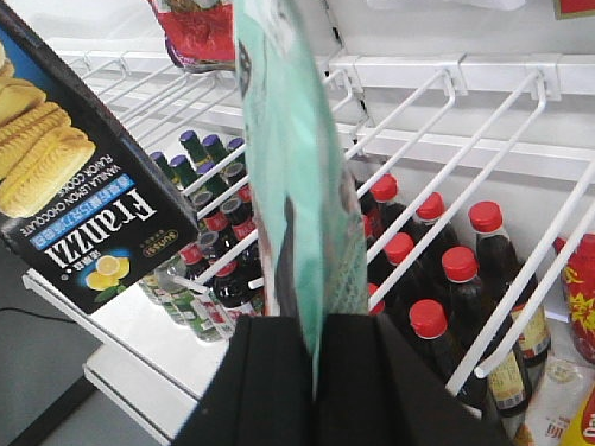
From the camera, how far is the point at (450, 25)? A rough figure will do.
0.54 m
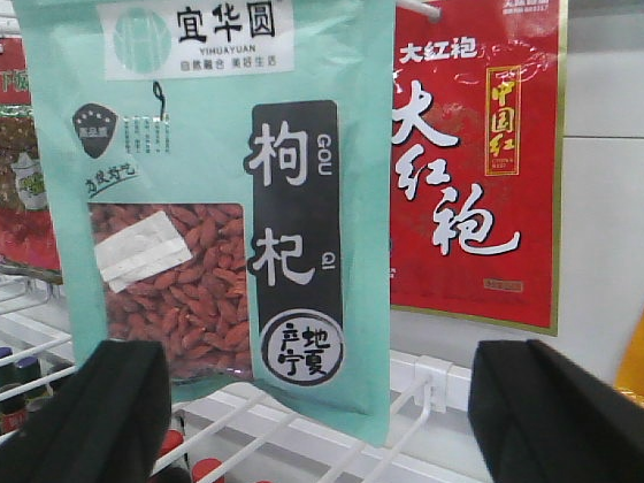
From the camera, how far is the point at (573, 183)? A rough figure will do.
0.38 m
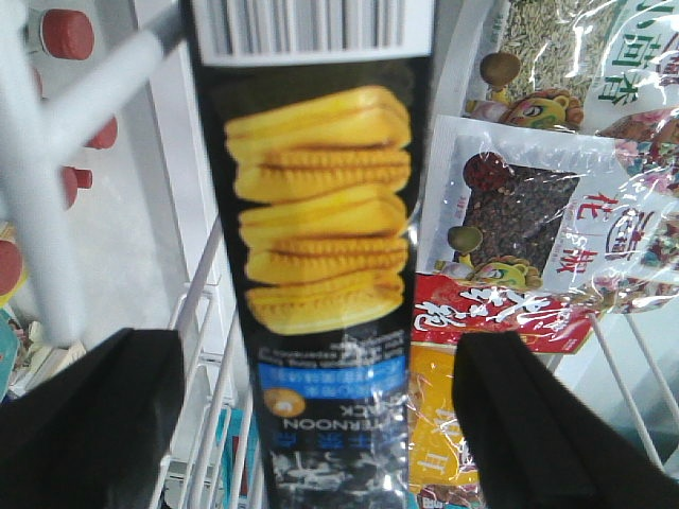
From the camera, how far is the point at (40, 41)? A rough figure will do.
0.34 m
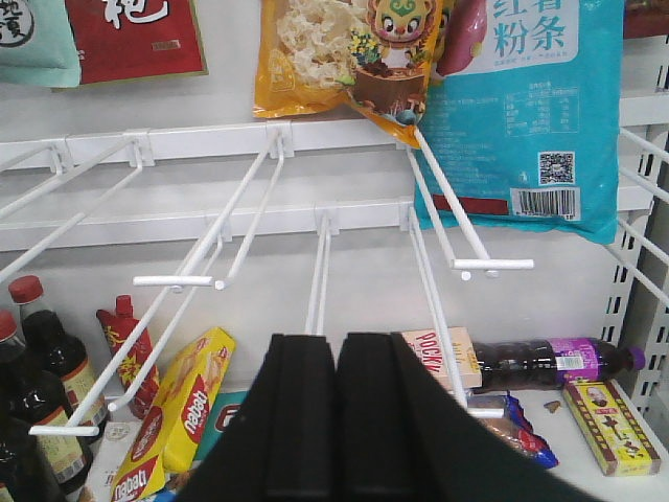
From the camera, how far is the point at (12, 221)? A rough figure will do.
0.59 m
